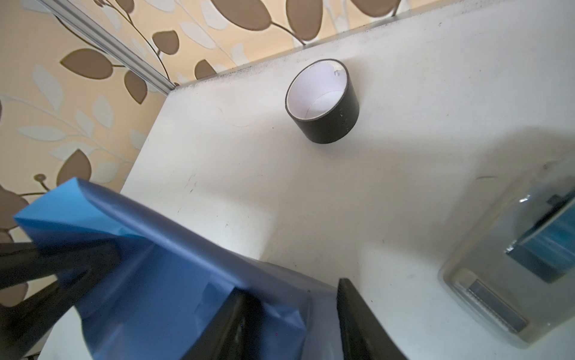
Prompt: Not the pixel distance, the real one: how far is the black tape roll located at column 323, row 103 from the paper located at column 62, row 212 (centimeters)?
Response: 27.1 centimeters

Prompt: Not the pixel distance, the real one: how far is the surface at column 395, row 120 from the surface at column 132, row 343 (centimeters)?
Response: 28.0 centimeters

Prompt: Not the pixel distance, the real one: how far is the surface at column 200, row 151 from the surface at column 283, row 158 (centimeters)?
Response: 21.7 centimeters

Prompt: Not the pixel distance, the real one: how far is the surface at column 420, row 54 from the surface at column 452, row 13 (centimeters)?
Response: 6.0 centimeters

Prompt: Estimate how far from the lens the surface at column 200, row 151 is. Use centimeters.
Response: 41.5 centimeters

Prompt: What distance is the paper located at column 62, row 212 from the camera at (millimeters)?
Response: 103 millimeters

